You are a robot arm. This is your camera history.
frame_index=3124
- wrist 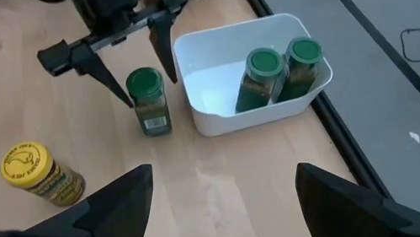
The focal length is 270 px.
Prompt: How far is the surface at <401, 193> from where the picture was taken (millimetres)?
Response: 1220

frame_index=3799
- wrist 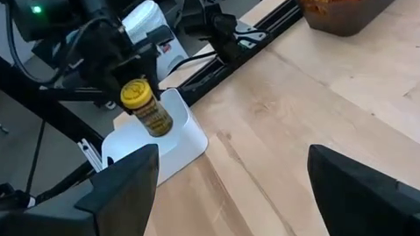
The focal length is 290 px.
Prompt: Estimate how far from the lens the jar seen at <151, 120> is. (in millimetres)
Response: 450

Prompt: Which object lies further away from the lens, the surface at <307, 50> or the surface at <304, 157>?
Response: surface at <307, 50>

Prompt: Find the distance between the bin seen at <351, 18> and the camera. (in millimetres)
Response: 495

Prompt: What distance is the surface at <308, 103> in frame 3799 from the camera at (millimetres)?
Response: 478

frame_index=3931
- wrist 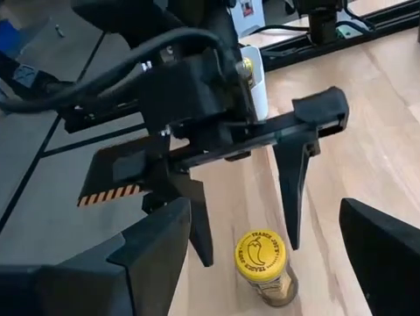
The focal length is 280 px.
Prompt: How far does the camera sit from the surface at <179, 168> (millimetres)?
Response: 231

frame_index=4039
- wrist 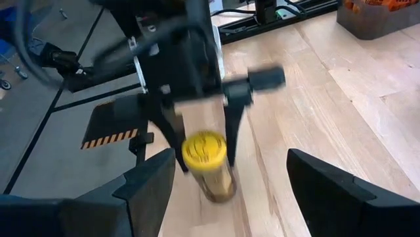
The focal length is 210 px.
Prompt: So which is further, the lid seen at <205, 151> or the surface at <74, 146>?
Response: surface at <74, 146>

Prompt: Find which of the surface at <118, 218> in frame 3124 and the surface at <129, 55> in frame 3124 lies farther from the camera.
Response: surface at <129, 55> in frame 3124

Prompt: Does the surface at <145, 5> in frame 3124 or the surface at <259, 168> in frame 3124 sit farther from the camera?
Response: surface at <145, 5> in frame 3124

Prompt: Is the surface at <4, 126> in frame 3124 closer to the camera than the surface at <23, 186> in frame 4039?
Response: yes

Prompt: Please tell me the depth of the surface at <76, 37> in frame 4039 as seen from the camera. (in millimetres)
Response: 3102

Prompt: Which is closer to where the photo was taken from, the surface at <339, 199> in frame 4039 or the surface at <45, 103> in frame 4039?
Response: surface at <339, 199> in frame 4039

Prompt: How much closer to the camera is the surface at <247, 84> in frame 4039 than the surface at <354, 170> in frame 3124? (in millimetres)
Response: 173

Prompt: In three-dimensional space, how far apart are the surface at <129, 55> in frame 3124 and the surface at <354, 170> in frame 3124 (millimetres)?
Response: 402

